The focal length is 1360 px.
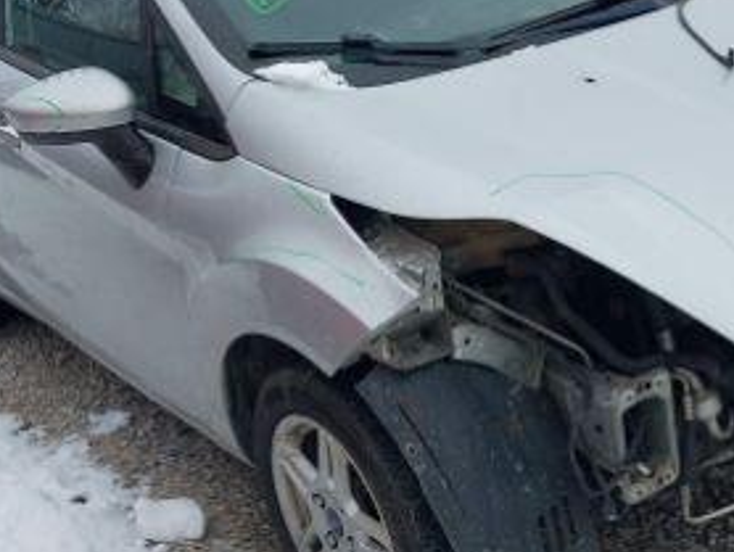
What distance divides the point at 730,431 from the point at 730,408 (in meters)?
0.06

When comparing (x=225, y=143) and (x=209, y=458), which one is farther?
(x=209, y=458)

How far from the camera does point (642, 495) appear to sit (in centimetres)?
269

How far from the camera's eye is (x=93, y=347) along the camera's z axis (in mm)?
3960

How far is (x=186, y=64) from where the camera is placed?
3.13 m

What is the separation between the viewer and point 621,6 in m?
3.25

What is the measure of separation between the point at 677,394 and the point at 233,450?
3.94 feet

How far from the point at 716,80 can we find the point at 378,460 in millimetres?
1078

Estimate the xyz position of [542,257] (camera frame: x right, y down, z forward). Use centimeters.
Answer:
(36, -4, 277)

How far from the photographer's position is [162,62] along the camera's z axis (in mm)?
3212

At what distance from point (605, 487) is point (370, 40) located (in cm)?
112

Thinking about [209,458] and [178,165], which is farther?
[209,458]

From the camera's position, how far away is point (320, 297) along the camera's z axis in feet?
8.93

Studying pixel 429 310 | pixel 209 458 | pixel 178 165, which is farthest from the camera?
pixel 209 458

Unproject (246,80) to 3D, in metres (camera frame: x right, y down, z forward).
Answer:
(-0.26, -0.43, 2.99)

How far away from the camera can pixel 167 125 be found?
3.19 metres

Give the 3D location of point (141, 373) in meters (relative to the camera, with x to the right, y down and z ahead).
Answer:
(-0.61, 0.27, 3.69)

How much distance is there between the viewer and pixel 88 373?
15.9 feet

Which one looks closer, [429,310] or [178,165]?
[429,310]

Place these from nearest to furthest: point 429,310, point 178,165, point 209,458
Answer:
1. point 429,310
2. point 178,165
3. point 209,458

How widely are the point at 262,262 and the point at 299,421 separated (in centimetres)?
36

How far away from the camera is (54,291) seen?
4.06m

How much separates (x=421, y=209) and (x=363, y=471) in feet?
1.90
